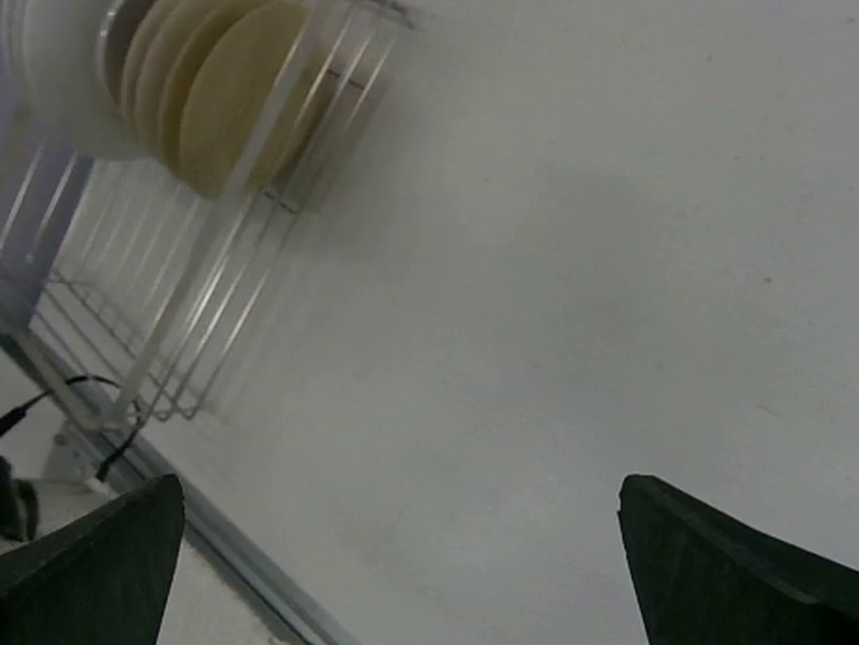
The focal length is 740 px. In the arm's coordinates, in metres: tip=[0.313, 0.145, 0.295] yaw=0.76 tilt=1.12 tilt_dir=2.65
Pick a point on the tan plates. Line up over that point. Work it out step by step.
Tan plates: pixel (222, 84)
Spot straight below the gripper: (710, 502)
Error right in the image ~ -0.250 m
Error up in the image ~ 0.271 m
Image right, in the arm's axes = (cos(yaw), sin(yaw)) = (cos(0.76), sin(0.76)) = (0.725, 0.689)
Image up, in the arm's axes = (-sin(yaw), cos(yaw)) = (-0.689, 0.725)
Move = error right * image right + error up * image up = -0.250 * (0.725, 0.689) + 0.271 * (-0.689, 0.725) = (-0.368, 0.024) m
New position = tip + move = (0.313, 0.145) + (-0.368, 0.024) = (-0.055, 0.169) m
Length of the move = sqrt((-0.368)**2 + 0.024**2) = 0.369 m
Lined up already (within 0.02 m)? 0.369 >= 0.02, so no
